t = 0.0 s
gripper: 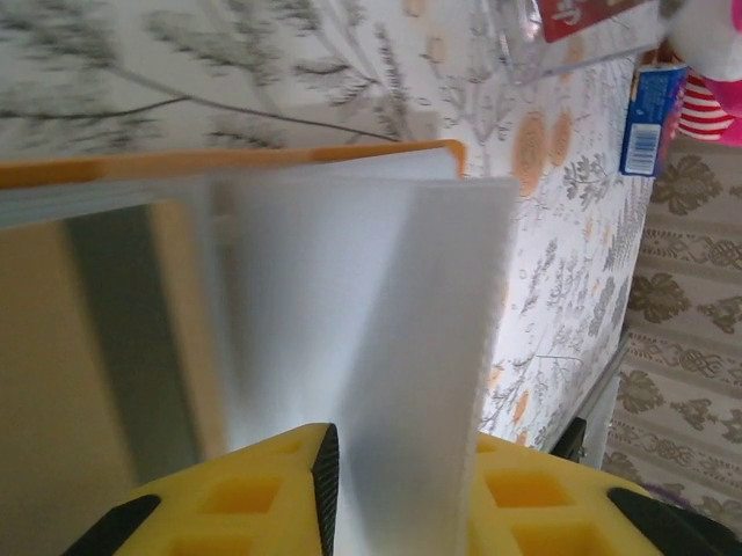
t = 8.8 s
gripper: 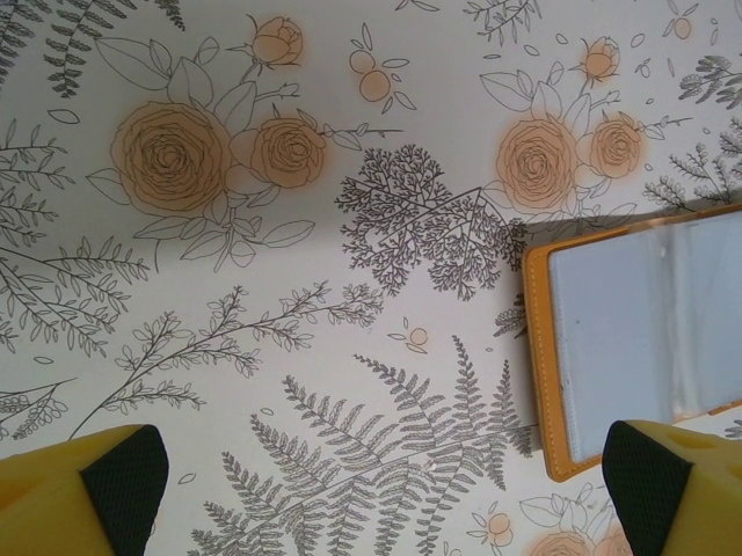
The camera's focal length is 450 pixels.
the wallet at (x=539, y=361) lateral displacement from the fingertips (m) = right by 0.07
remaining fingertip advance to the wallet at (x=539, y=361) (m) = 0.09
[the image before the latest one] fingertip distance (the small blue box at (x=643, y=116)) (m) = 0.33
